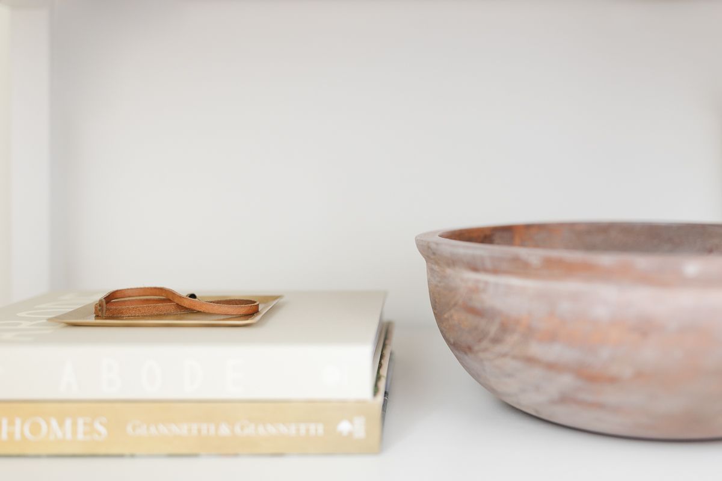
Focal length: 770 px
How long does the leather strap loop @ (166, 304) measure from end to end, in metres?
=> Looks like 0.118 metres.
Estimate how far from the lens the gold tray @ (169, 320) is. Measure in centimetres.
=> Roughly 52.3 centimetres.
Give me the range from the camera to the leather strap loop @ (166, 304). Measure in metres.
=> I'd say 0.577 metres.
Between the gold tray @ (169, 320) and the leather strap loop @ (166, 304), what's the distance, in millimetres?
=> Close to 56 millimetres.
